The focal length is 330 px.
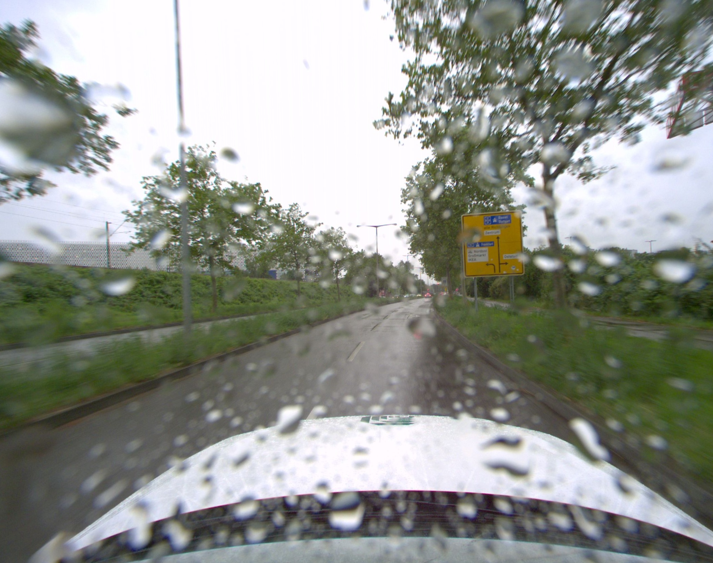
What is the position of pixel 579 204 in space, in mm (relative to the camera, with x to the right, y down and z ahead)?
(10015, -3413, 14048)

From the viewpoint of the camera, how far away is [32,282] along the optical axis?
99.6ft

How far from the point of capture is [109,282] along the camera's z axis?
37.7 metres

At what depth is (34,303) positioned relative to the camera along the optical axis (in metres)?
29.2

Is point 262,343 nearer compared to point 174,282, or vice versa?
point 262,343

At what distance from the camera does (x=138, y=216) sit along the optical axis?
23397mm

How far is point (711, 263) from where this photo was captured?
1147cm

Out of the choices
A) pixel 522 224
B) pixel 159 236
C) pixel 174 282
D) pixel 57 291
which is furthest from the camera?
pixel 174 282

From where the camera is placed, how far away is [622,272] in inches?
602

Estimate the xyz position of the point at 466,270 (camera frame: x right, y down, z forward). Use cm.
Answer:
(554, -54, 1604)

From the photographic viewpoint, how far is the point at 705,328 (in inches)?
377

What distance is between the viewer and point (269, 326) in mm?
10816

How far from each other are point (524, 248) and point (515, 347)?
380 inches

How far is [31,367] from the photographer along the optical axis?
4192 mm

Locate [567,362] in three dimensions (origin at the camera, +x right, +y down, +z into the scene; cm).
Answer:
(272, 102, 399)

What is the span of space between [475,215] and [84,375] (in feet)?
50.7

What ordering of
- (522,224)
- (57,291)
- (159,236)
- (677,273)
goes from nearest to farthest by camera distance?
1. (677,273)
2. (522,224)
3. (159,236)
4. (57,291)

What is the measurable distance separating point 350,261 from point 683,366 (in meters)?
51.4

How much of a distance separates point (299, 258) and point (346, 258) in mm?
12968

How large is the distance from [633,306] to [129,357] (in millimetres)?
17635

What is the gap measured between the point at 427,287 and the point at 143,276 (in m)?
40.3

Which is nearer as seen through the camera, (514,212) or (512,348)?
(512,348)
